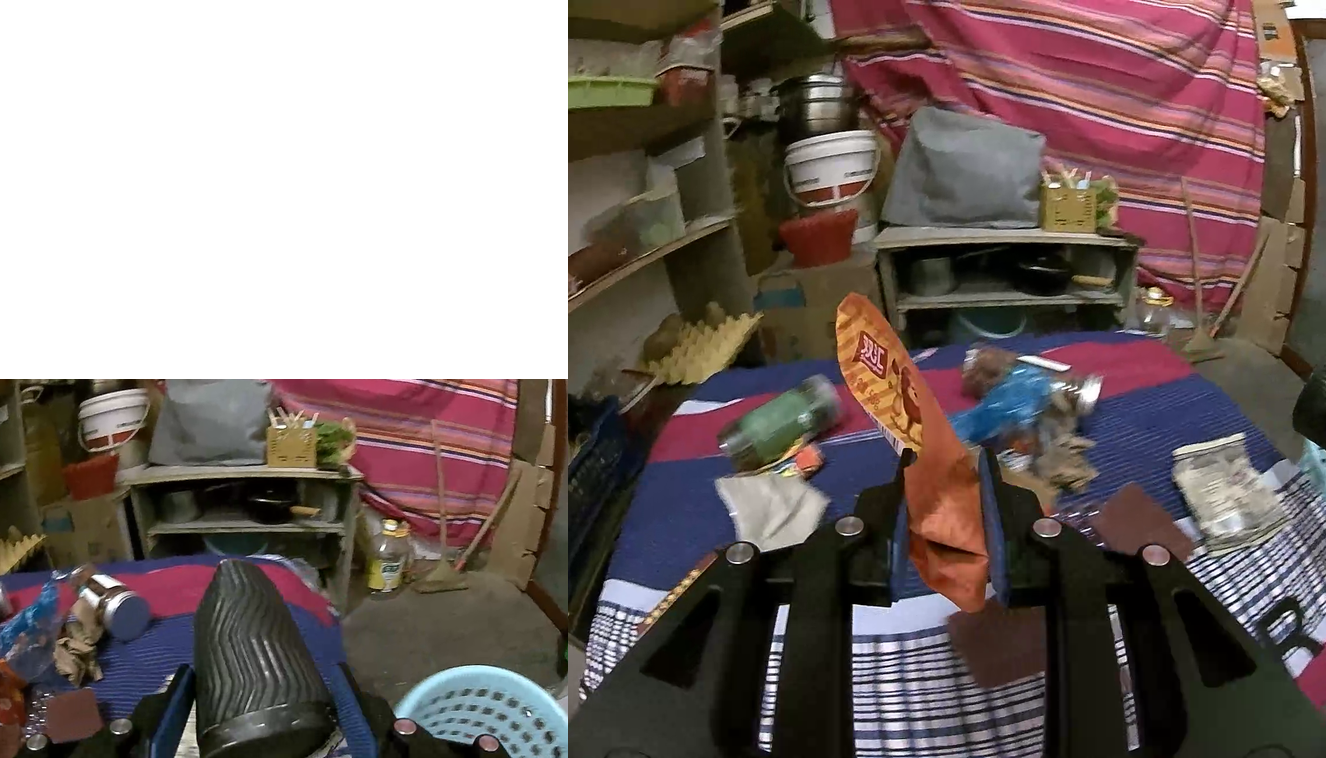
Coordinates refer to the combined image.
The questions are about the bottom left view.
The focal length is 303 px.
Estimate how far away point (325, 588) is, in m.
1.230
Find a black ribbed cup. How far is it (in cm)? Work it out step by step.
Position in the image: (256, 640)
Opposite edges: (195, 674), (316, 666)
Span in pixels = sqrt((316 - 195)^2 + (674 - 666)^2) = 121 px
Real span ≈ 4.5 cm
Depth = focal length * real span / span in pixels = 303 * 4.5 / 121 = 11.3 cm
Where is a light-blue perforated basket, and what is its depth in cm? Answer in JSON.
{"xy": [505, 708], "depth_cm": 24.0}
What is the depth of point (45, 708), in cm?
22.7
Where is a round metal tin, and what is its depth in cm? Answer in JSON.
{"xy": [123, 606], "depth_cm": 31.1}
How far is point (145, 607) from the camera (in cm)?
33.7
